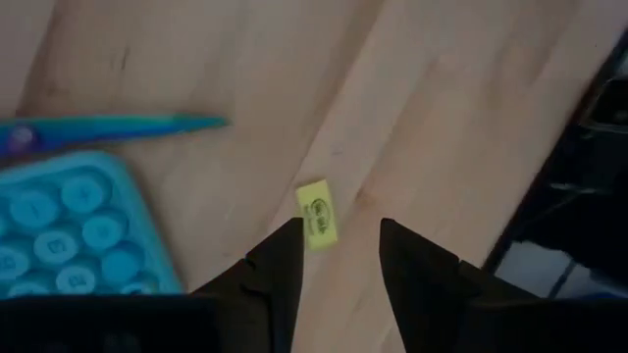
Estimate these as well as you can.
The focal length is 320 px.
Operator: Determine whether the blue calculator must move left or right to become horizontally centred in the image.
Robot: Right.
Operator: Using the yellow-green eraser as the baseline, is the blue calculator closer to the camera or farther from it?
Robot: Closer.
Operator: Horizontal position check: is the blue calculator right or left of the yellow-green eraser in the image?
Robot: Left.
